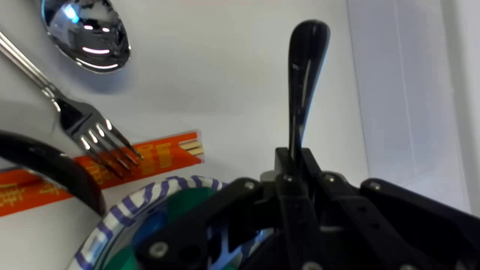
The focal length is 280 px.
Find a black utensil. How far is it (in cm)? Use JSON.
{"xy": [29, 153], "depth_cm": 16.7}
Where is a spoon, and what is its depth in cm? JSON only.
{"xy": [82, 21], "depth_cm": 17.8}
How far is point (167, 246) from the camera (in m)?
0.085
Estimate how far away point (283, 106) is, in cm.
28.8
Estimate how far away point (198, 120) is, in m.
0.243
